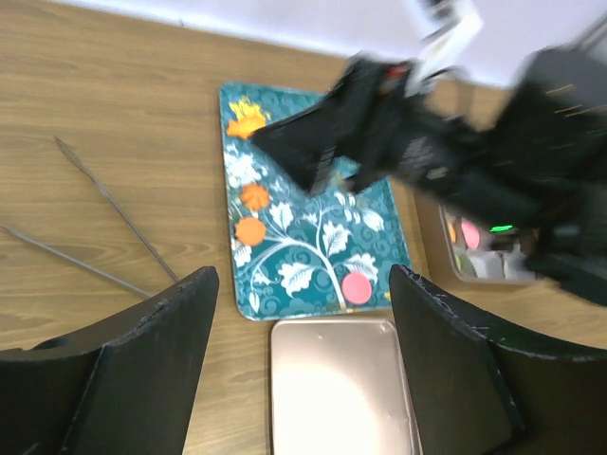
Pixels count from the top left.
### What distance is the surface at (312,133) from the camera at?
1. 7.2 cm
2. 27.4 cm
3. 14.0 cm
2

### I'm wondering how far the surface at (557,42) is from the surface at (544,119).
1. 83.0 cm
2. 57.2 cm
1

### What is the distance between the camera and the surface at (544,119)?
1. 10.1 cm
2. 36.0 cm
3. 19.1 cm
3

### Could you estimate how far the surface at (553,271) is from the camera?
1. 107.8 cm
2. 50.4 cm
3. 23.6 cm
3

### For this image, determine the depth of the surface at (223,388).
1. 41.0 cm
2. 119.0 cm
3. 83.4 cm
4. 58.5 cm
1

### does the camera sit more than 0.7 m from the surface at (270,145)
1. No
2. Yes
1

